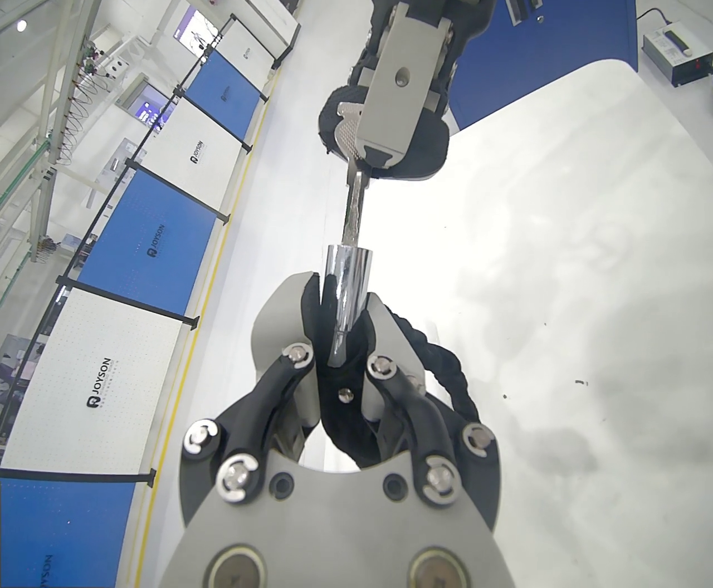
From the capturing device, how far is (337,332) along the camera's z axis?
0.349 feet

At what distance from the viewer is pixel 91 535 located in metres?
1.92

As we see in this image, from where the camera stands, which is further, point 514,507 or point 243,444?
point 514,507

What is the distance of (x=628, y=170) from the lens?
1.072ft

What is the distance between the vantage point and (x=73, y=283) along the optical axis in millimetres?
2263

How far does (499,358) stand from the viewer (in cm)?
35.6

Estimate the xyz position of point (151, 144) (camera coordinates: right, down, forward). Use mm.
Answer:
(-2151, -1749, 2881)

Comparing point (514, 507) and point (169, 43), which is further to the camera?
point (169, 43)

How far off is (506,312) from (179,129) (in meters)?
4.16

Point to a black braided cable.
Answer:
(444, 362)

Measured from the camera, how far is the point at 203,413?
206.6 centimetres

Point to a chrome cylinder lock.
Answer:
[349,278]

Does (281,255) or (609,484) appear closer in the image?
(609,484)

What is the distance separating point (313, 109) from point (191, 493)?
3.55 m

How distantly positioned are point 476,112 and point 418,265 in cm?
90.1

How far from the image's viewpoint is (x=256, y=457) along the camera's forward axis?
0.208ft

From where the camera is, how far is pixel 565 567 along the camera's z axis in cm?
23.2

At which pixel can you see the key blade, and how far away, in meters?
(356, 206), 0.113 meters

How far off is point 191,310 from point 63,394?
50.21 inches

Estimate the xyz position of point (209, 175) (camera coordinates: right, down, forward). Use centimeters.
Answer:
(-171.0, -160.3, 338.1)
